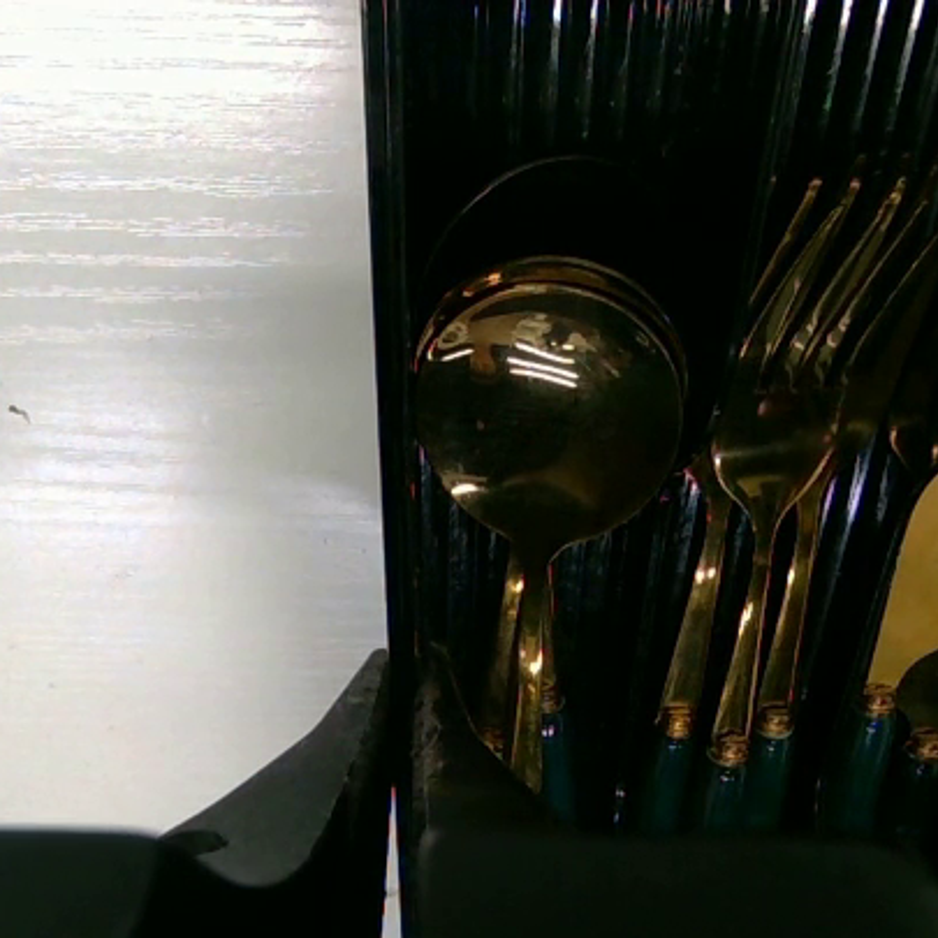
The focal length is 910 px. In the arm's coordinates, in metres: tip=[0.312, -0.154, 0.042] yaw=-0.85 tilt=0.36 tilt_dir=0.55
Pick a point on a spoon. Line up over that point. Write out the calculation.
Spoon: pixel (547, 360)
Spot straight below the gripper: (403, 606)
Error right in the picture ≈ 0.021 m
Error up in the picture ≈ 0.050 m
Picture right, in the arm's axes = (cos(yaw), sin(yaw)) = (cos(-0.85), sin(-0.85)) = (0.660, -0.751)
Picture up, in the arm's axes = (-sin(yaw), cos(yaw)) = (0.751, 0.660)
Move = error right × picture right + error up × picture up = 0.021 × (0.660, -0.751) + 0.050 × (0.751, 0.660) = (0.051, 0.017) m
Goal = tip + move = (0.312, -0.154) + (0.051, 0.017) = (0.363, -0.137) m
Length of the move = √(0.051² + 0.017²) = 0.054 m
Lined up before the move (within 0.02 m)? 0.054 ≥ 0.02, so no
